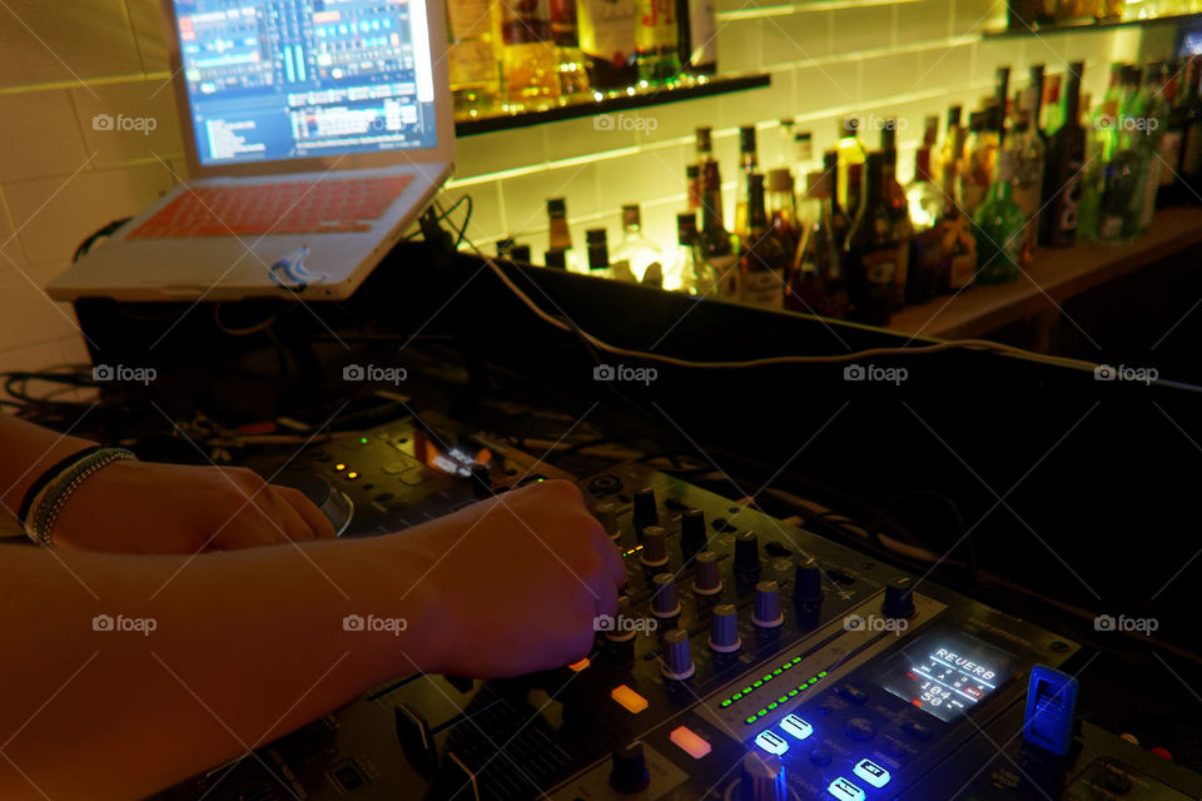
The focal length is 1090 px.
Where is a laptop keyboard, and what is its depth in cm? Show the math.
Location: (274, 208)
Endpoints: (129, 235), (407, 185)
Apparent span = sqrt((407 - 129)^2 + (235 - 185)^2) = 282 px
True span: about 26.2 cm
Depth = focal length * true span / apparent span = 1090 * 26.2 / 282 = 101.3 cm
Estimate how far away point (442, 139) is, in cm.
102.9
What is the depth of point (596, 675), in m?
0.628
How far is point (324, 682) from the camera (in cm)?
56.1
